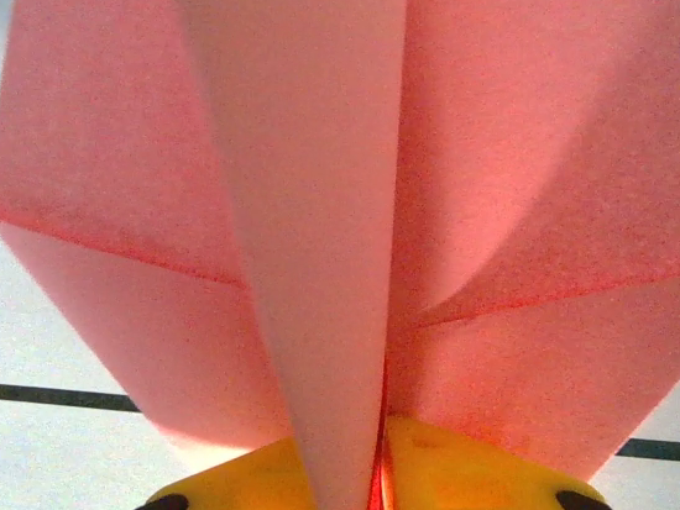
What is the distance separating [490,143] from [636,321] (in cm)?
3.5

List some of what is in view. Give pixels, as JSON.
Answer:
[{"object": "pink paper plane", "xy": [333, 209]}]

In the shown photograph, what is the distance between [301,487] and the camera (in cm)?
6.8

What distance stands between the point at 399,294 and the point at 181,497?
42 millimetres

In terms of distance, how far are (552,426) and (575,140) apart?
0.156 ft

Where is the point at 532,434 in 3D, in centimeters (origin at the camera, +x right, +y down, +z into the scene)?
(3.3, 3.1, 8.2)

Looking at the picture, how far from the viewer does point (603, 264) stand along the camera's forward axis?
0.070 meters

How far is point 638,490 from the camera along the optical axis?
87mm

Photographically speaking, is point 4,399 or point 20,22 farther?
point 4,399

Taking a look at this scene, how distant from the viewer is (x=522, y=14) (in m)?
0.064

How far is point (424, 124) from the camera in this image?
2.73 inches

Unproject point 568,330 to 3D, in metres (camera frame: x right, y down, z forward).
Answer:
(0.035, 0.012, 0.074)

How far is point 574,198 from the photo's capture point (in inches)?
2.72

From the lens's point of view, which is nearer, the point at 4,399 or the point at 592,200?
the point at 592,200

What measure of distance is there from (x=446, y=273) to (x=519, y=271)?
0.036ft

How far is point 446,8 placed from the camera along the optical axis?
0.214ft

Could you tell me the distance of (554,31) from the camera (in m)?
0.064

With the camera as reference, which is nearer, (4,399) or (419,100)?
(419,100)
